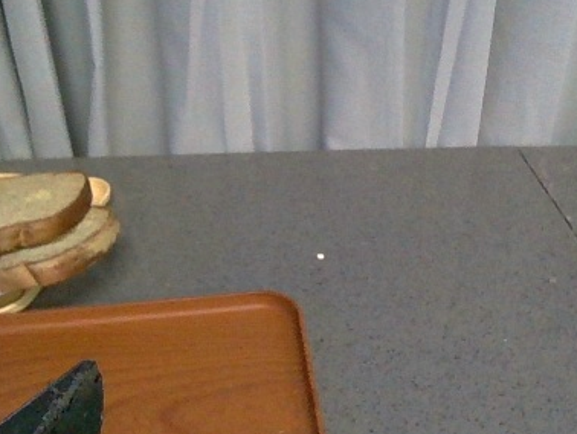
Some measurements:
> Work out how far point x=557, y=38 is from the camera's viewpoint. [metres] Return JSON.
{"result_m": 0.635}
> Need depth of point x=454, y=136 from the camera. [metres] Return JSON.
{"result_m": 0.703}
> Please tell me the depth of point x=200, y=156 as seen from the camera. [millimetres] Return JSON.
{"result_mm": 717}
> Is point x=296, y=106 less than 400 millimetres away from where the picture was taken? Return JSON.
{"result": false}
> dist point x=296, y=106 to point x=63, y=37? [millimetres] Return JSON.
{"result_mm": 265}
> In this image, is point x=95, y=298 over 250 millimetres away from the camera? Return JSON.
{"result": true}
